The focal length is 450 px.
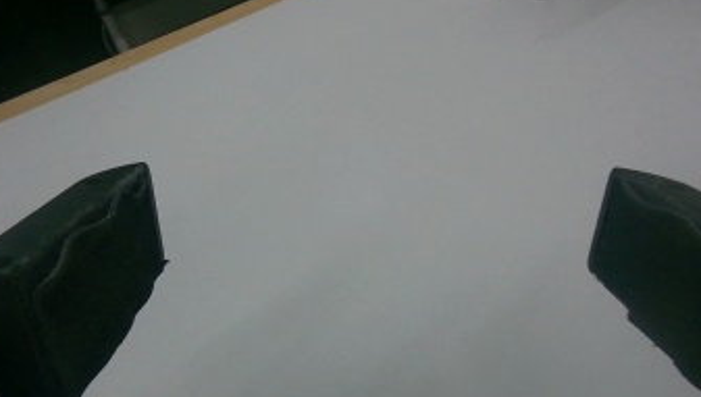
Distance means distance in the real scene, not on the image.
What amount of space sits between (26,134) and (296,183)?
0.234 meters

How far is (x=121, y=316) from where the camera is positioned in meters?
0.077

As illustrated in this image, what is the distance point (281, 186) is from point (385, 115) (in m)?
0.082

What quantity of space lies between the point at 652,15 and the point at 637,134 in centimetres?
15.3

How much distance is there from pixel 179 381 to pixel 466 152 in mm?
173

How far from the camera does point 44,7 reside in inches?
59.43

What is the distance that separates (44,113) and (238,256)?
25.6 cm

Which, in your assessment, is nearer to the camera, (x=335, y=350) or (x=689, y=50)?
(x=335, y=350)

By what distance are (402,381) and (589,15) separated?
316 mm

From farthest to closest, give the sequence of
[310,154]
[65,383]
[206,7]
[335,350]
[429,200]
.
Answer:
[206,7] > [310,154] > [429,200] > [335,350] > [65,383]

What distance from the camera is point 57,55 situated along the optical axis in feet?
5.320

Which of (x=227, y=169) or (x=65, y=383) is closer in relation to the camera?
(x=65, y=383)

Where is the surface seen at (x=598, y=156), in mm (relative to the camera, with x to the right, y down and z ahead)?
(122, -21, 224)

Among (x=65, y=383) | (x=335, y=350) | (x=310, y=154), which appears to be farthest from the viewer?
(x=310, y=154)

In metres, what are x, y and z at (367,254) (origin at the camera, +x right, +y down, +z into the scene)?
(0.007, 0.025, 0.199)

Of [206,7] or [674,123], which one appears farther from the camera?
[206,7]

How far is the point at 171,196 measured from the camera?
249 mm

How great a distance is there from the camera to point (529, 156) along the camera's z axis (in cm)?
23.2

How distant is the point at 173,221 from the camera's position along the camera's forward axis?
0.766ft

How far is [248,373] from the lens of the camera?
0.541 feet

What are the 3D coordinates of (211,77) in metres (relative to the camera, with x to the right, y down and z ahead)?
(-0.110, -0.095, 0.354)

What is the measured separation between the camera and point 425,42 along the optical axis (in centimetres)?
34.6

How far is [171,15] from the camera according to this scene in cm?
165.5
